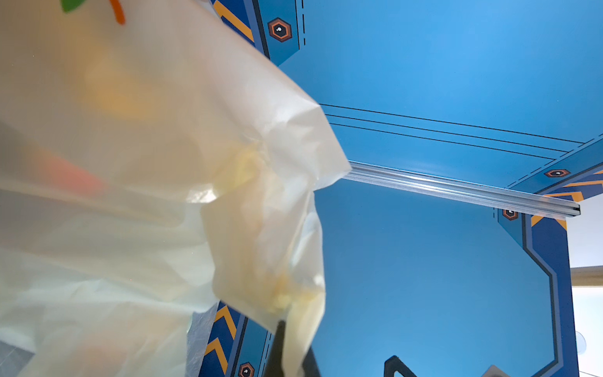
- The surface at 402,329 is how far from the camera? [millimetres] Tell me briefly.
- 729 millimeters or so.
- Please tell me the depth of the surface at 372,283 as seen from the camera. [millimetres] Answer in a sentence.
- It's 773 millimeters away.
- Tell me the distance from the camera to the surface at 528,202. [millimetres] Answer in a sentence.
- Its depth is about 793 millimeters.
